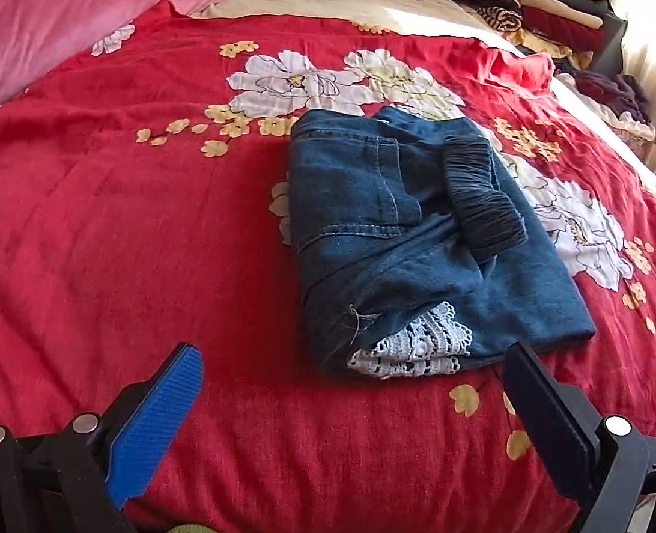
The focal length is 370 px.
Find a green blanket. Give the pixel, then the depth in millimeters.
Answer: No green blanket in view, so I can't say.
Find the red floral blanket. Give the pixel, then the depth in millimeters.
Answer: 122,224, 220 mm
